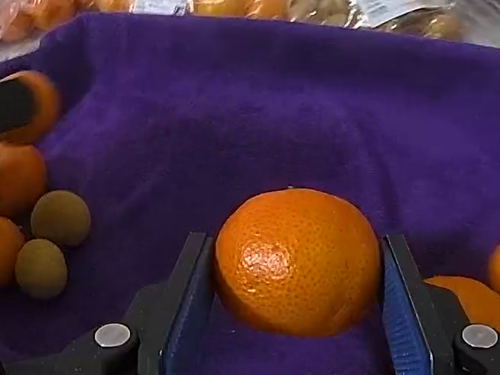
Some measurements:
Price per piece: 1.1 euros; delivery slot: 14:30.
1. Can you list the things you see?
Orange citrus fruits, small brown round fruits, purple cloth, clear plastic bags, gripper fingers
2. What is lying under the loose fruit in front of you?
A purple cloth.
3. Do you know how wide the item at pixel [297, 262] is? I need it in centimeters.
3.8
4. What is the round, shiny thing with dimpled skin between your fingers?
It is an orange citrus fruit, such as a mandarin.
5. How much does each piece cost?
1.1 euros
